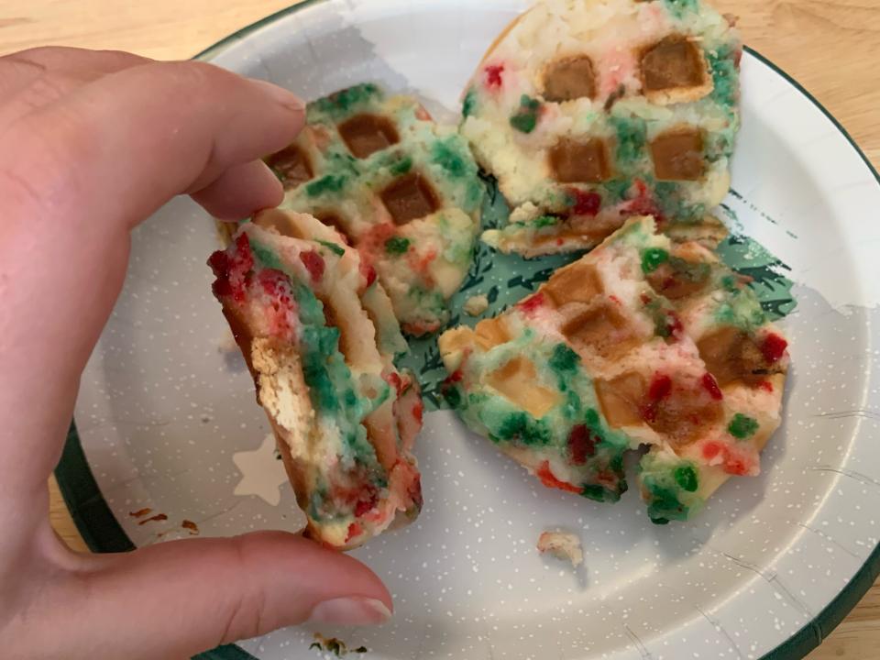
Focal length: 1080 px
The breadth of the waffle cookie piece at x=627, y=373 is about 2.7 in.
From where the picture was taken, the waffle cookie piece at x=627, y=373 is about 9.7 in away.
